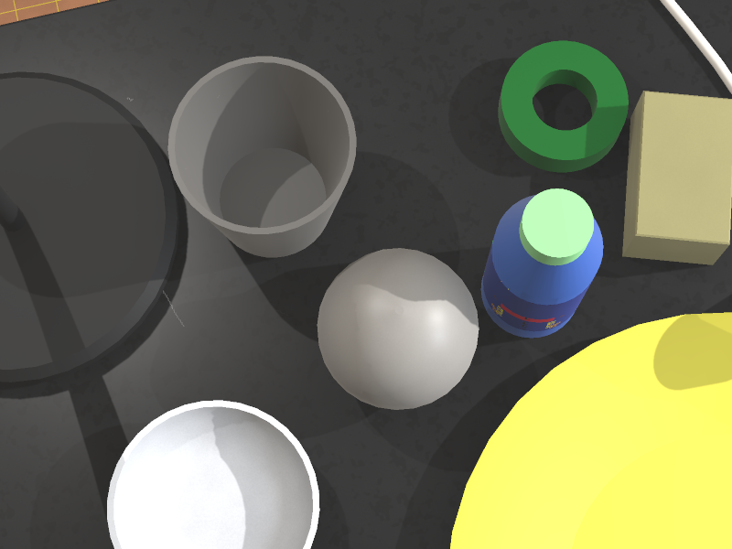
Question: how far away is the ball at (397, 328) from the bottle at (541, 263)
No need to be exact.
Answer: About 70 millimeters.

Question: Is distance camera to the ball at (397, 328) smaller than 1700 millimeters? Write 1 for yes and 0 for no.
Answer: 1

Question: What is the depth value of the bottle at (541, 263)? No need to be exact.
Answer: About 661 millimeters.

